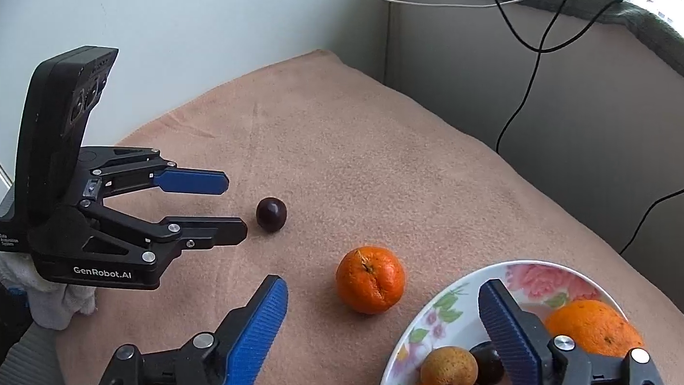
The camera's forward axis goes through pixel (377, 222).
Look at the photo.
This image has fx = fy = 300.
Estimate the offset from the camera to the loose mandarin in millimetres, expressed along x right, y down, z forward.
(-6, 42, 161)
